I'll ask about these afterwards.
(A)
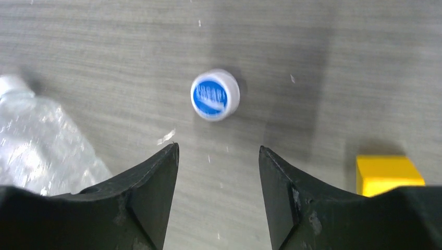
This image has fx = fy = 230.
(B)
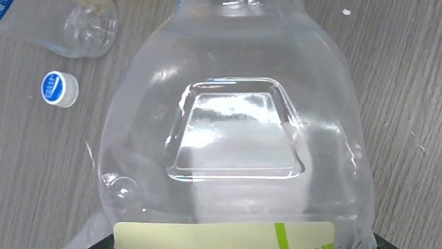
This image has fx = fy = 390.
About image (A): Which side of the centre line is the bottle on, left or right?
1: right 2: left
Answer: 2
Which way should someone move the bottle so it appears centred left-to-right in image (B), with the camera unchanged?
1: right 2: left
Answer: 1
